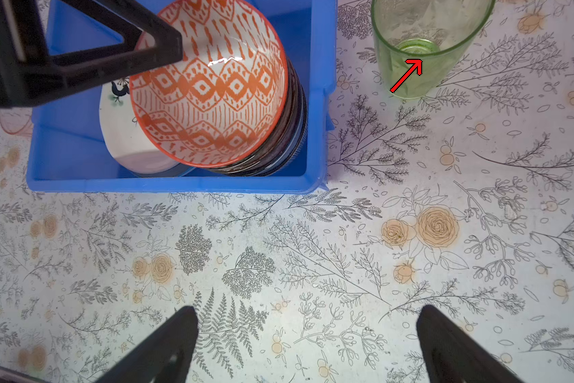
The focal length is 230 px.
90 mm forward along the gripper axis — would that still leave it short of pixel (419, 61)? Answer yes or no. yes
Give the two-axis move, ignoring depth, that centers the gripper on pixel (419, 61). right by 87 mm, then up by 91 mm
